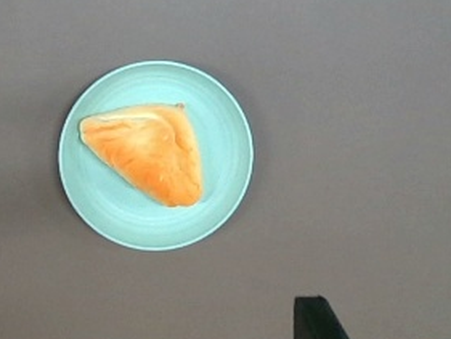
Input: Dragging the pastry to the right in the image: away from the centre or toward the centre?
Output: toward the centre
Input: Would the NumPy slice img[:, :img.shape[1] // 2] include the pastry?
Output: yes
